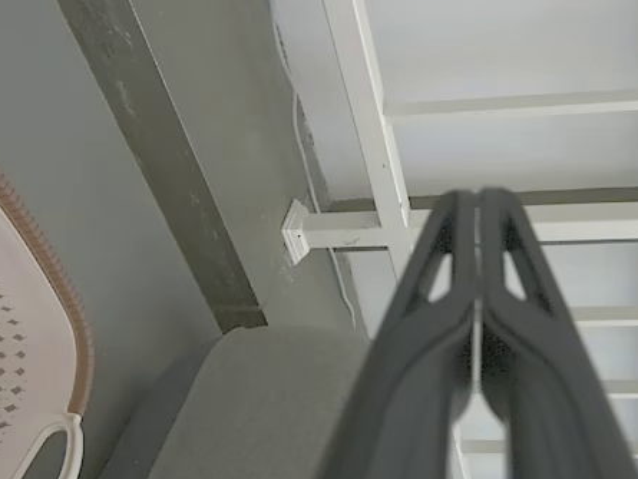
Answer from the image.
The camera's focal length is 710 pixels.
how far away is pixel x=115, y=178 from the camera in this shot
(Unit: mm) Close to 805 millimetres.
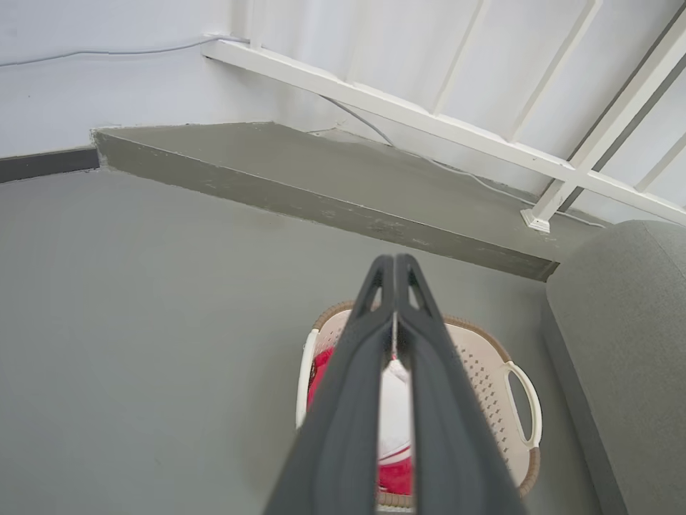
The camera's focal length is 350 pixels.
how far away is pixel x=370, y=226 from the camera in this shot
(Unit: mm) Close to 761 millimetres.
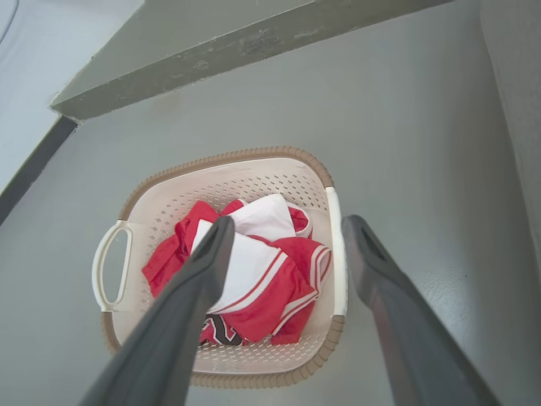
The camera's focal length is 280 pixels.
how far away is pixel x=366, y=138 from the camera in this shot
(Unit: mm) Close to 396 millimetres.
